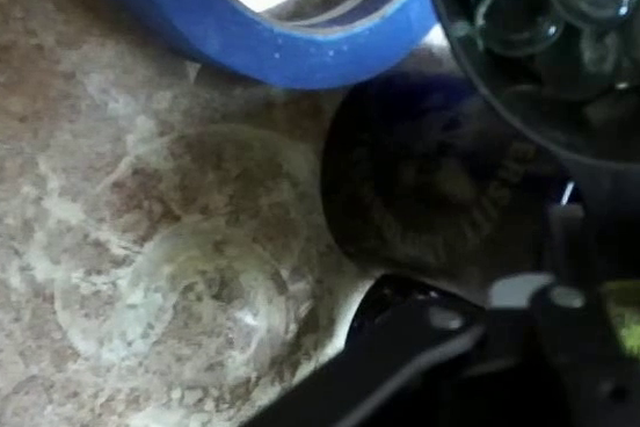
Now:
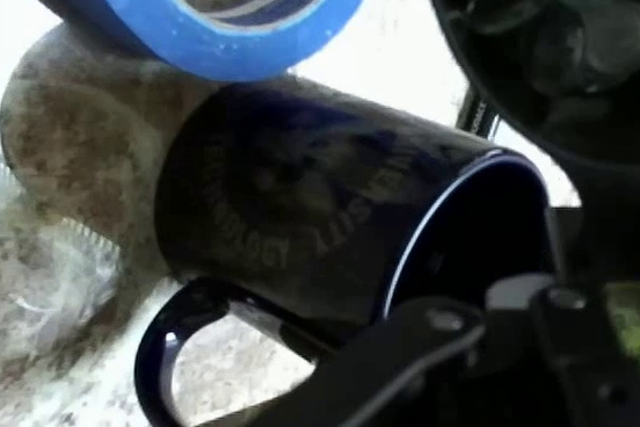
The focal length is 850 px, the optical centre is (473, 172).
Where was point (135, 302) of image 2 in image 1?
[334, 307]
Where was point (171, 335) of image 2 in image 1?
hidden
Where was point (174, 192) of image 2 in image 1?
[336, 199]
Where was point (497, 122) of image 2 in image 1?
out of view
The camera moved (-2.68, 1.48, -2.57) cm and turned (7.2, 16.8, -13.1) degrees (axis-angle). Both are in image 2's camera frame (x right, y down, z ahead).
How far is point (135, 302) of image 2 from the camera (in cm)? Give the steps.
Same point in image 1: (334, 307)
Lens distortion: small
With the camera's turn undone = (334, 307) rotated by (-7.2, -16.8, 13.1) degrees = (5, 368)
Shift in x = 5 - 135 = -130 px
Pixels from centre = 5 - 473 = -468 px
Depth = (focal length * move right - pixels from centre * move ahead) / shift = (850 * (-2.68) - (-468) * (-2.57)) / (-130) = (-2278 - 1202.76) / (-130) = -3480.76 / (-130) = 26.8 cm
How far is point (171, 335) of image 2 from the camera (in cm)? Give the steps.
Same point in image 1: hidden, so can't triangulate
Estimated depth ~ 25.9 cm
